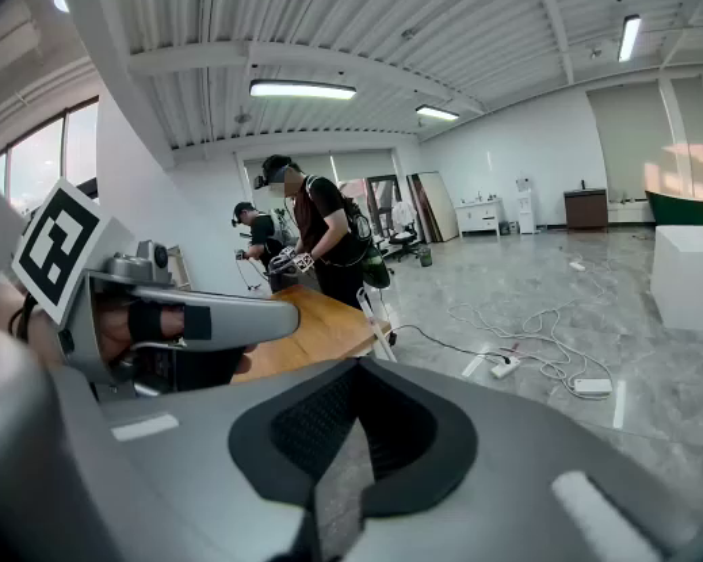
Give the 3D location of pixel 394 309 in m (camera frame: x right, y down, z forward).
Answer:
(0.516, 0.346, 2.419)

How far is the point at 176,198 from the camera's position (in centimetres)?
250.4

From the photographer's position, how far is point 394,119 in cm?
341.9

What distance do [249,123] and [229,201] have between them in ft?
4.186

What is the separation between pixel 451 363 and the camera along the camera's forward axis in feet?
4.492

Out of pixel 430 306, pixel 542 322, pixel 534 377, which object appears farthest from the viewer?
pixel 430 306

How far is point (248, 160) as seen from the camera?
2989 millimetres

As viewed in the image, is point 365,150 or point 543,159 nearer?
point 543,159

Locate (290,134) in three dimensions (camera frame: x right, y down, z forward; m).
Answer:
(-1.164, -2.656, 3.140)

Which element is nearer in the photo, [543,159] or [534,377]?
[534,377]

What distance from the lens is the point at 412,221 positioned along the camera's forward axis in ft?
13.518

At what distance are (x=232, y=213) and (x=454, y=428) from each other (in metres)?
3.700

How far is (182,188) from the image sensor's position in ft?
8.259

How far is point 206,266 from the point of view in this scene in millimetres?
2885

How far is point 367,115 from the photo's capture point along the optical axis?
10.140 ft

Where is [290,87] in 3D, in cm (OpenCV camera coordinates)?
(-65.3, -192.1, 149.6)

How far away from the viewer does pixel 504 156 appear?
123.86 inches

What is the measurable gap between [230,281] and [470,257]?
4.020 meters

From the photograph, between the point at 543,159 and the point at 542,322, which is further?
the point at 543,159

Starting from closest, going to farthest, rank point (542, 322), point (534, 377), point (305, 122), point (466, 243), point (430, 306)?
point (534, 377) < point (542, 322) < point (430, 306) < point (305, 122) < point (466, 243)

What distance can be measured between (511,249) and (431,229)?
2.106 m

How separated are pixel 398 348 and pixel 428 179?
4.326 meters

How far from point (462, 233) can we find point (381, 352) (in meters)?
4.903
